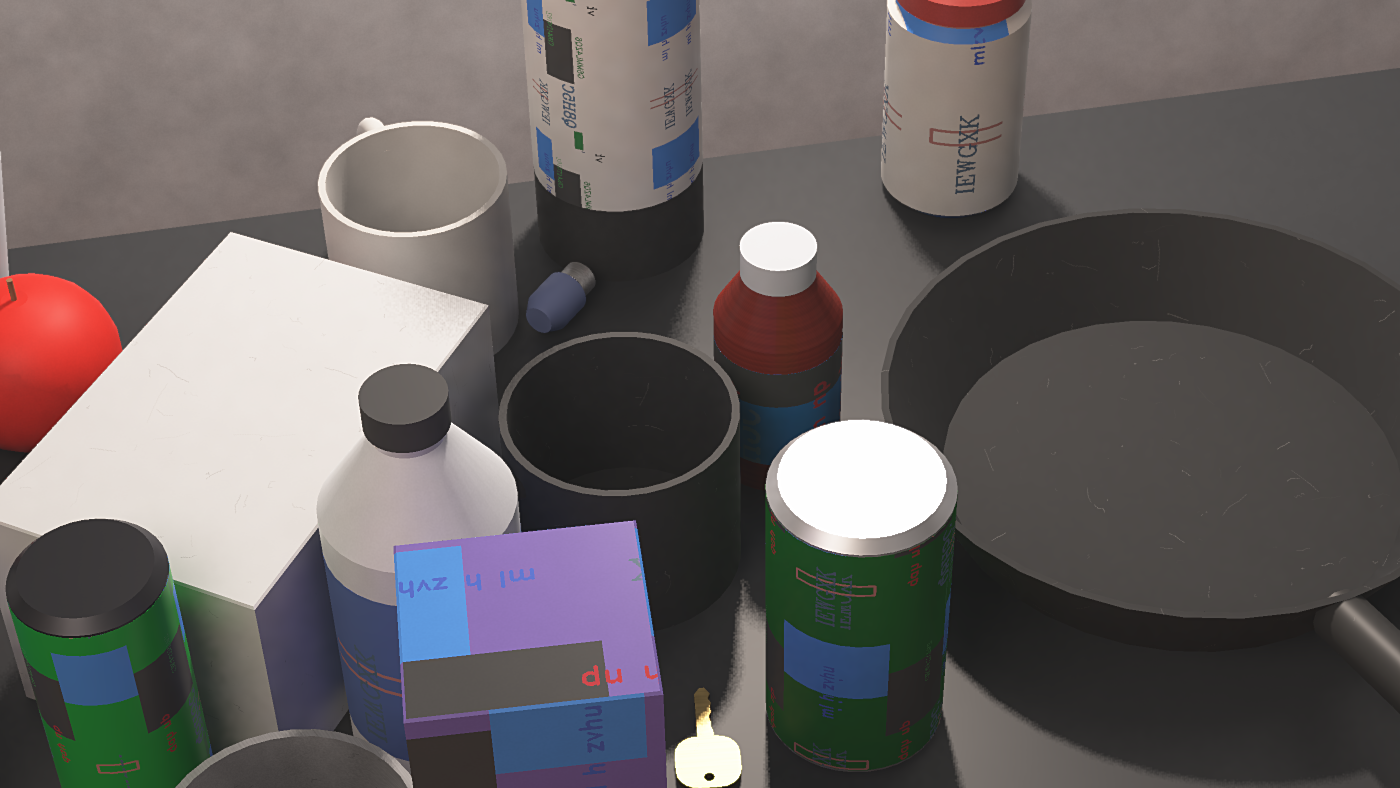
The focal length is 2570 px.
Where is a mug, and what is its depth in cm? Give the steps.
Pixel: (424, 197)
Endpoints: (331, 155), (514, 260)
Size in the image = sqrt((514 - 331)**2 + (260 - 155)**2) = 211 px
Physical size ~ 9.0 cm
Depth = focal length * physical size / size in the image = 2570 * 9.0 / 211 = 109.6 cm
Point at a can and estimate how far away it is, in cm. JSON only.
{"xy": [857, 593], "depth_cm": 87.3}
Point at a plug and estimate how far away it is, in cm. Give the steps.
Pixel: (560, 298)
Endpoints: (532, 326), (588, 267)
Size in the image = sqrt((588 - 532)**2 + (326 - 267)**2) = 81 px
Physical size ~ 3.8 cm
Depth = focal length * physical size / size in the image = 2570 * 3.8 / 81 = 120.6 cm
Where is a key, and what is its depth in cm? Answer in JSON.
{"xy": [707, 753], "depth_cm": 94.6}
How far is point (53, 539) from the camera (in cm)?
85.0
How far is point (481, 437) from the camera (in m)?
1.017
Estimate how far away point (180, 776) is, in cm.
88.6
